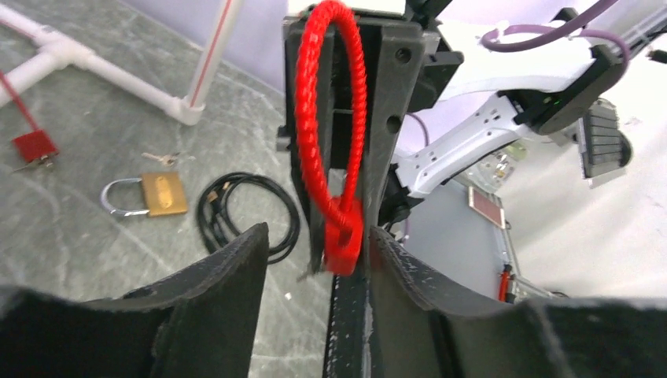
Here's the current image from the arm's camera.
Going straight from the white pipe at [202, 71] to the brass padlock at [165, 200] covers 18.8 cm.
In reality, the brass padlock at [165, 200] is 5.4 cm wide.
